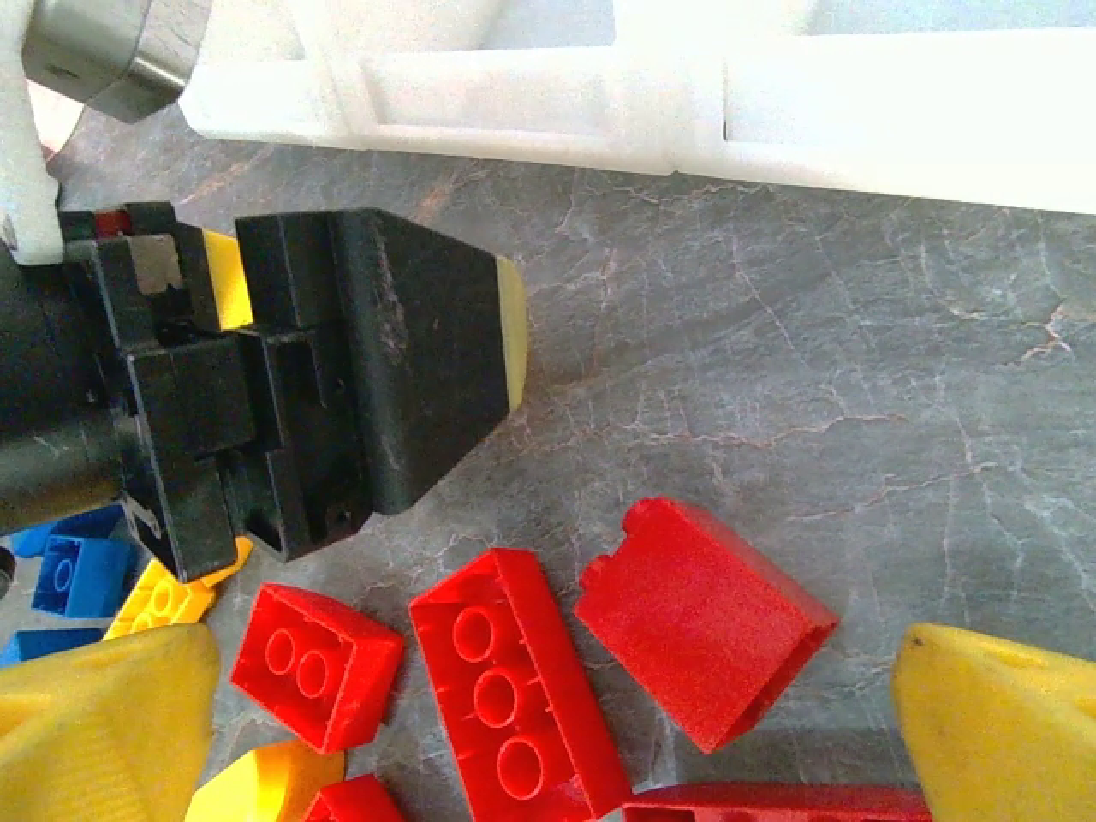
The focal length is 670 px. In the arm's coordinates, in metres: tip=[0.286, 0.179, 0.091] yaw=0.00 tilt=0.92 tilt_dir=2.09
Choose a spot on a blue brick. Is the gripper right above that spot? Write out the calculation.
Blue brick: at (81, 577)
Going straight down, the gripper lands at: (680, 647)
Error right in the picture ≈ -0.257 m
Error up in the picture ≈ 0.020 m
Picture right, in the arm's axes = (cos(yaw), sin(yaw)) = (cos(0.00), sin(0.00)) = (1.000, 0.000)
Picture up, in the arm's axes = (-sin(yaw), cos(yaw)) = (0.000, 1.000)
Move = error right × picture right + error up × picture up = -0.257 × (1.000, 0.000) + 0.020 × (0.000, 1.000) = (-0.257, 0.020) m
New position = tip + move = (0.286, 0.179) + (-0.257, 0.020) = (0.029, 0.199) m
Length of the move = √((-0.257)² + 0.020²) = 0.258 m
Lined up (within 0.02 m)? 0.258 ≥ 0.02, so no
